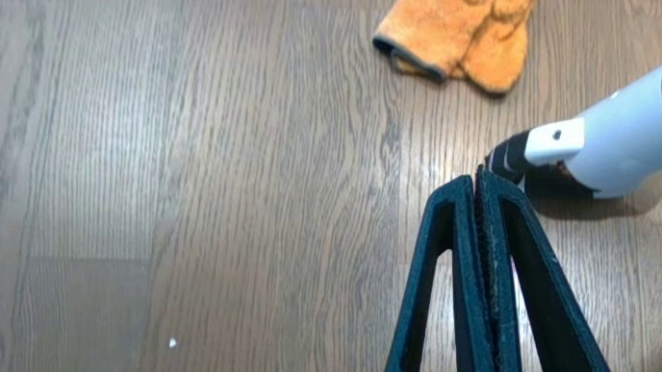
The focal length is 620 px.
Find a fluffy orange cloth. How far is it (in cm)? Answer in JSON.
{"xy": [450, 32], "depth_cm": 67.5}
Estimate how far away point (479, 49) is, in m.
0.680
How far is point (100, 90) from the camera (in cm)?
68.2
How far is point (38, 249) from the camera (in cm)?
63.9
